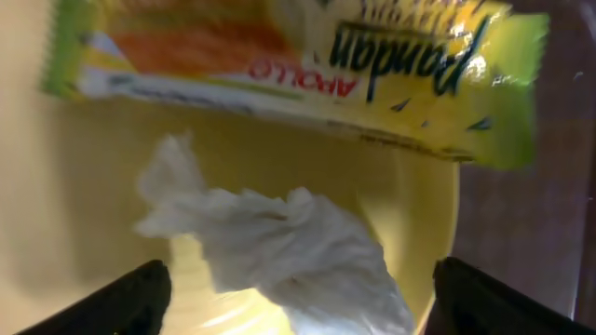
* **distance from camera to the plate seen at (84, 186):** 9.4 cm
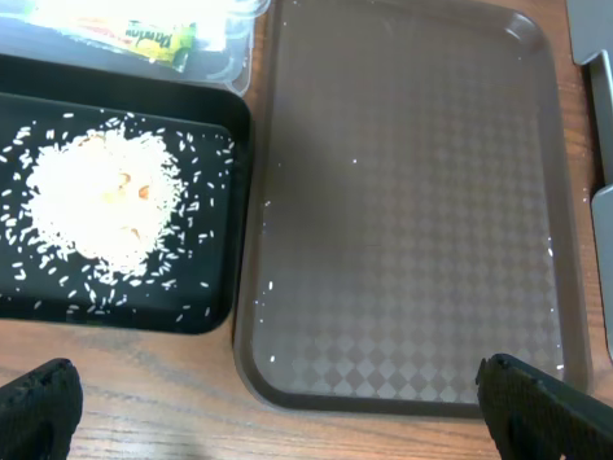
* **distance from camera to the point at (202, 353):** 30.9 cm
